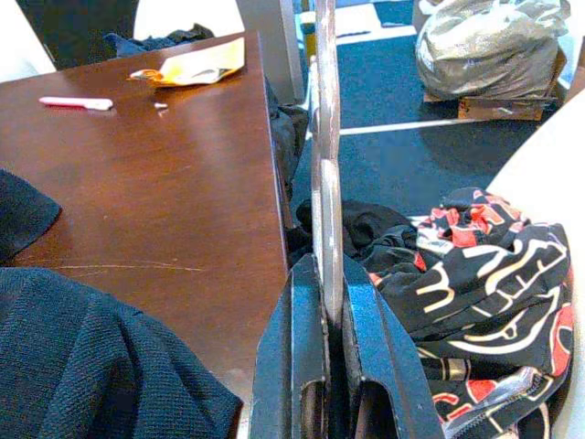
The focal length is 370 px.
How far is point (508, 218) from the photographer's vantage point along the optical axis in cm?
36.4

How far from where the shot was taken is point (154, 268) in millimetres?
244

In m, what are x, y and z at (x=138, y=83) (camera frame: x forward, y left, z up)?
(0.537, 0.222, 0.190)

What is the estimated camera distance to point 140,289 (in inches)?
9.11

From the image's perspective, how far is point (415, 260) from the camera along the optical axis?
1.309 feet

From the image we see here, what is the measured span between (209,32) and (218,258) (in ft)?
2.744

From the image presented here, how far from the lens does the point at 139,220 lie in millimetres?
286

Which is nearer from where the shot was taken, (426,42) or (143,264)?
(143,264)

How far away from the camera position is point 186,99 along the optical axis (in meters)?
0.462

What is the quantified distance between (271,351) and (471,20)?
163.8 centimetres

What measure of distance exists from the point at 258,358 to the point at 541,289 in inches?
12.79

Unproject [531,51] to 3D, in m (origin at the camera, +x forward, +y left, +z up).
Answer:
(1.359, -0.881, 0.599)

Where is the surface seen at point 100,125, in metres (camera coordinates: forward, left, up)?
(0.445, 0.230, 0.107)

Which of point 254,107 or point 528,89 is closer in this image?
point 254,107

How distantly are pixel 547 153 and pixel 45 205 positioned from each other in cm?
45.8

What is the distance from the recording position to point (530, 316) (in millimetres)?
305

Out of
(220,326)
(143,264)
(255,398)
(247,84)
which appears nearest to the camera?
(255,398)

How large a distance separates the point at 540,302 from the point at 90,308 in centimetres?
33.2

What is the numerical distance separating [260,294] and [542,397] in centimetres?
25.1

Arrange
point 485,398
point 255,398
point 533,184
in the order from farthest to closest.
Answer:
point 533,184 > point 485,398 > point 255,398

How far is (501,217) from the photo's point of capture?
0.362 m

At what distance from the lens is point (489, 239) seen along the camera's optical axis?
1.091 ft
